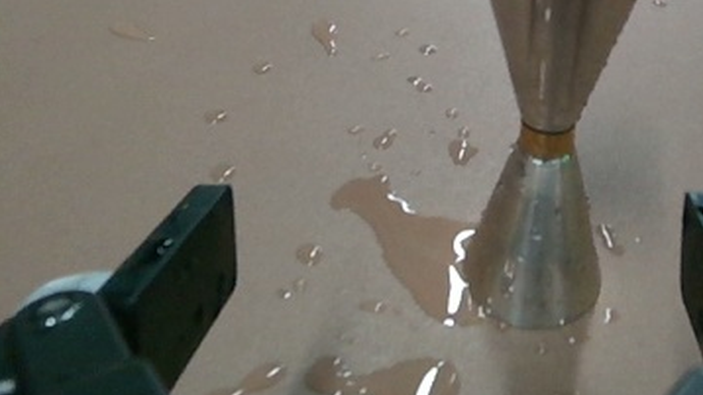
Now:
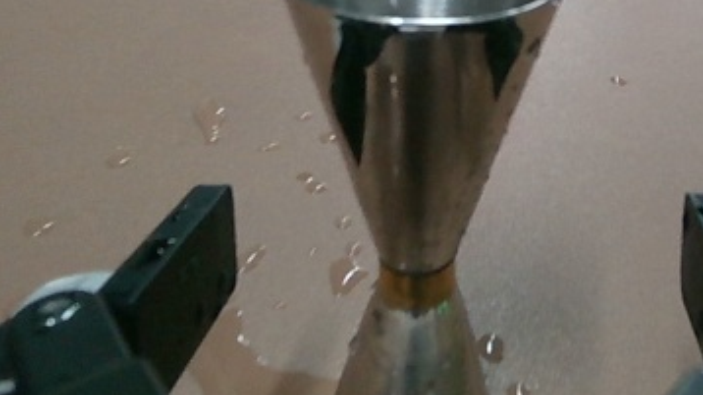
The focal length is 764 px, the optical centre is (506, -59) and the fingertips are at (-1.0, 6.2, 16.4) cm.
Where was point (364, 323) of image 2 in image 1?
[507, 171]
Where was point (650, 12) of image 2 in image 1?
out of view
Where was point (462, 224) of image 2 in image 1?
[585, 99]
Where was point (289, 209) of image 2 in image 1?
[408, 103]
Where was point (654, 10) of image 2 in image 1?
out of view
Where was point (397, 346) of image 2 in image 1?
[534, 184]
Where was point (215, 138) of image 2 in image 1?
[334, 50]
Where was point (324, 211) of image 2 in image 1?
[436, 105]
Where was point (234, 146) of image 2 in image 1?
[352, 56]
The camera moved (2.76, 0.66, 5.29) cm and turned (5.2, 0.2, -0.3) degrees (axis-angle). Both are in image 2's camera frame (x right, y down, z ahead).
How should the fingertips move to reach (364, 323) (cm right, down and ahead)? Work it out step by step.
Same point in image 1: (507, 171)
Lens distortion: small
With the camera's turn undone = (507, 171) rotated by (-5.2, -0.2, 0.3) degrees = (503, 249)
Shift in x = 503 - 364 = 139 px
Pixels from centre = 503 - 506 = -3 px
Depth = (focal length * move right - pixels from centre * move ahead) / shift = (764 * 2.76 - (-3) * 5.29) / 139 = (2108.64 - (-15.87)) / 139 = 2124.51 / 139 = 15.3 cm
Right of the camera = (x - centre x) * depth / focal length = (364 - 506) * 15.3 / 764 = -2.8 cm
Down from the camera = (y - centre y) * depth / focal length = (323 - (-59)) * 15.3 / 764 = 7.7 cm
From the fingertips = (right, down, depth) - fingertips = (-2.8, 7.7, 15.3) - (-1.0, 6.2, 16.4) = (-1.8, 1.5, -1.1) cm
Between the fingers? maybe
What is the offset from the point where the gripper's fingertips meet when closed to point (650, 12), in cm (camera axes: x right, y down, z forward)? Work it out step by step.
Same point in image 1: out of view, so can't triangulate
Depth by eye ~ 40.1 cm
Right of the camera = (x - centre x) * depth / focal length = (650 - 506) * 40.1 / 764 = 7.6 cm
Down from the camera = (y - centre y) * depth / focal length = (12 - (-59)) * 40.1 / 764 = 3.7 cm
From the fingertips = (right, down, depth) - fingertips = (7.6, 3.7, 40.1) - (-1.0, 6.2, 16.4) = (8.6, -2.5, 23.7) cm
Between the fingers? no
